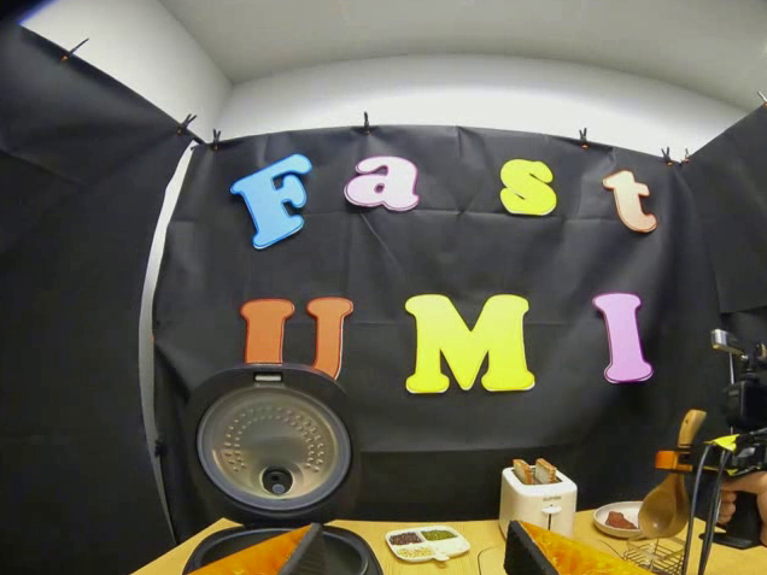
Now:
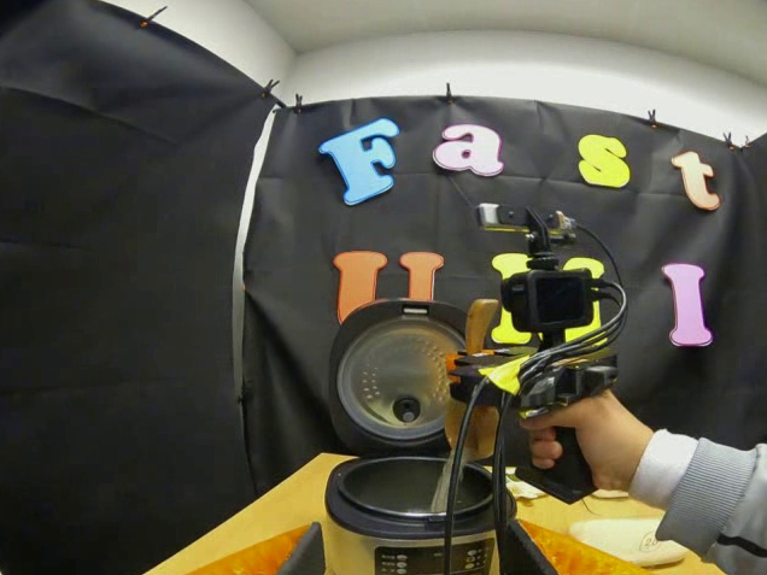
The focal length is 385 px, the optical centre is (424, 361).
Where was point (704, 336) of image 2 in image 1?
[643, 370]
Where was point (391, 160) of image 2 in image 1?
[301, 199]
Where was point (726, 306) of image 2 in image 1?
[666, 335]
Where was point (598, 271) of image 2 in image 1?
[522, 308]
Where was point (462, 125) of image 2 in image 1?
[377, 158]
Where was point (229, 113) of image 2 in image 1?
[143, 152]
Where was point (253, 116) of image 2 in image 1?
[168, 154]
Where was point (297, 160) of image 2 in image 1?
[209, 201]
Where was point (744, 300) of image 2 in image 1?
[685, 327]
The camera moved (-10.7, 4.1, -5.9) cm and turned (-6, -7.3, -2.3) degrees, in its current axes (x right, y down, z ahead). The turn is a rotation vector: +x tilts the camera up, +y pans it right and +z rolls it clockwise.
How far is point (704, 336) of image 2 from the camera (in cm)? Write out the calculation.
In image 1: (643, 370)
Lens distortion: too large to triangulate
Depth ≈ 87.3 cm
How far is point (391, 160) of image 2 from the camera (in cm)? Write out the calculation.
In image 1: (301, 199)
Lens distortion: too large to triangulate
Depth ≈ 101.0 cm
